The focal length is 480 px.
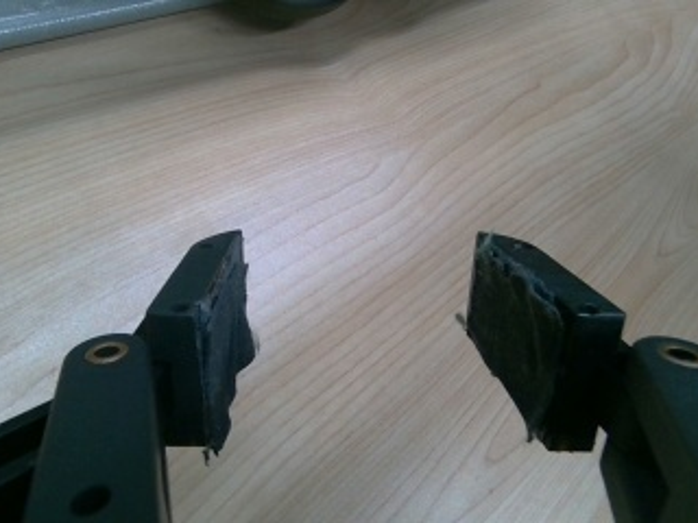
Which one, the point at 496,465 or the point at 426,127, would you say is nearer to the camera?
the point at 496,465

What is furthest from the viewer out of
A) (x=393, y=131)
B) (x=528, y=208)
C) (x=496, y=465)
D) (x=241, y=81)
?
(x=528, y=208)

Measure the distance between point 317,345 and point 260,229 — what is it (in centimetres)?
5.1

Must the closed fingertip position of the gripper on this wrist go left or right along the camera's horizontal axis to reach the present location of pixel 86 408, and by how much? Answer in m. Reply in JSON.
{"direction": "left", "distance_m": 0.034}

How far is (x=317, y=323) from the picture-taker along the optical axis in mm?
184

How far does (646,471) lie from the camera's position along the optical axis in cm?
6.6

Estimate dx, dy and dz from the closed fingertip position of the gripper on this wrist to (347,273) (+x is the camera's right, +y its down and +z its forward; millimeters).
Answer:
(-2, 3, 87)

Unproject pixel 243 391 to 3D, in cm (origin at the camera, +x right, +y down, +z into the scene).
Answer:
(-3.7, 4.5, 16.2)

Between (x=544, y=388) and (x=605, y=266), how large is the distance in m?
0.222

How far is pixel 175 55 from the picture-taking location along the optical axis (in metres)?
0.205

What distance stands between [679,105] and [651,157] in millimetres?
89

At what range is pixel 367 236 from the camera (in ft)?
0.693

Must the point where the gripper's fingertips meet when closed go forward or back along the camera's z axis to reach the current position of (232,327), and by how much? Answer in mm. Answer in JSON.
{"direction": "back", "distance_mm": 26}

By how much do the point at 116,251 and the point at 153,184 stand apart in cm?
3.2

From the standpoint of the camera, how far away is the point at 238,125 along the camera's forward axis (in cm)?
20.5

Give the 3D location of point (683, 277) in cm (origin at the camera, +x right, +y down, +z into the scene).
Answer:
(20.0, 1.0, 29.9)

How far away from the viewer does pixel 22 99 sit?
16.8 cm

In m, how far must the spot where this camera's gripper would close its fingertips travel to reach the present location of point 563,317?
0.049

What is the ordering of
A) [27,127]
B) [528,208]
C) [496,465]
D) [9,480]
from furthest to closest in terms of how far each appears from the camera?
[528,208]
[496,465]
[27,127]
[9,480]

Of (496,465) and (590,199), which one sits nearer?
(496,465)

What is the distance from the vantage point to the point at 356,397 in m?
0.179

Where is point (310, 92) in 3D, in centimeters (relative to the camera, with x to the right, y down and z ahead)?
(-1.9, -8.3, 23.1)

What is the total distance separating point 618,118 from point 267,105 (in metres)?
0.260

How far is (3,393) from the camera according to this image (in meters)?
0.131

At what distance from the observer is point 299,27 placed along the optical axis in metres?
0.247

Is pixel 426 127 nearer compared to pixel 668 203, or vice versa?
pixel 426 127

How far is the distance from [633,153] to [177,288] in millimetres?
346
